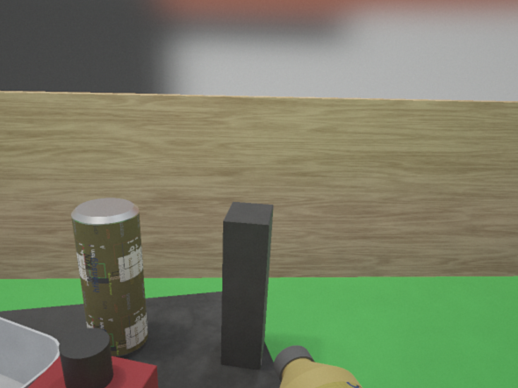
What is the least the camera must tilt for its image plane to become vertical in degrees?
18
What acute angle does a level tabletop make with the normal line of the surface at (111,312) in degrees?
0
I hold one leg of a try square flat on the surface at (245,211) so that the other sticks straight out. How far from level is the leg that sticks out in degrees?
90
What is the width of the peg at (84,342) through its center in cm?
2.8
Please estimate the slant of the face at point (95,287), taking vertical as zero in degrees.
0
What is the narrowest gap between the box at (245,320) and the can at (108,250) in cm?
7.3
